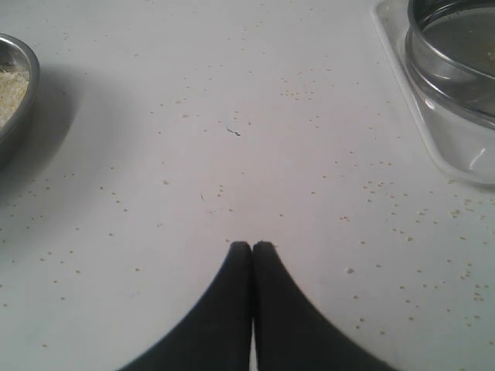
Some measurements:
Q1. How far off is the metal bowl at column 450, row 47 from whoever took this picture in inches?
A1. 14.6

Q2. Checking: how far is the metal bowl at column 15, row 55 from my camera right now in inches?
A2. 14.3

